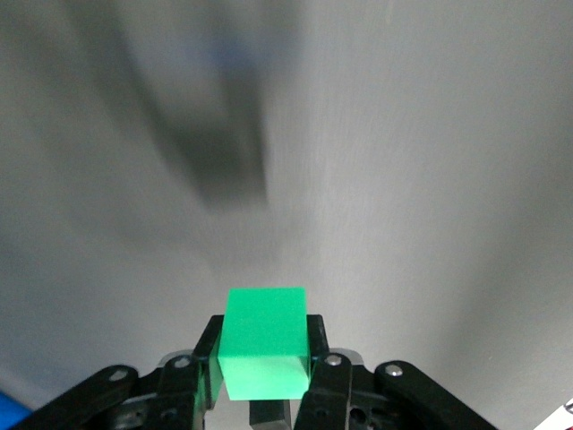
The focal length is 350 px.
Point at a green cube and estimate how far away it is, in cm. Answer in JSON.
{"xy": [263, 341], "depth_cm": 13.5}
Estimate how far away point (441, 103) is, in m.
0.168
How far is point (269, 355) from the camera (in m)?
0.131
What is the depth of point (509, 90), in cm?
16.7
